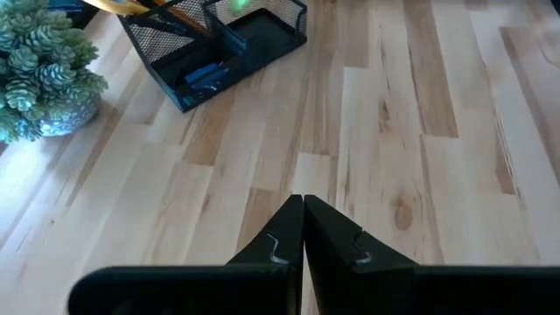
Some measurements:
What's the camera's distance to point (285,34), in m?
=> 0.417 meters
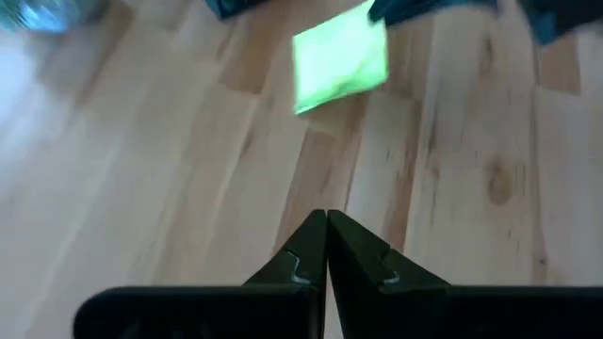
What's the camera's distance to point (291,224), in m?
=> 0.217 meters
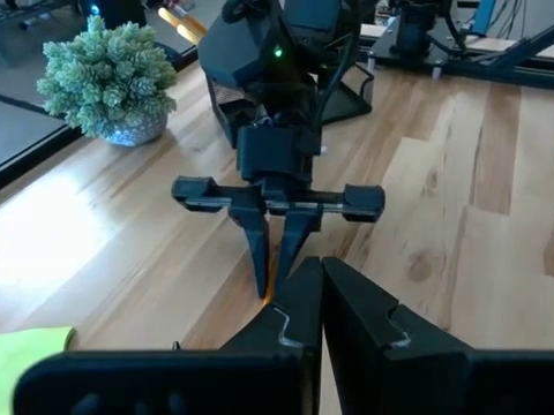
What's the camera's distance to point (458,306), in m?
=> 0.301 meters
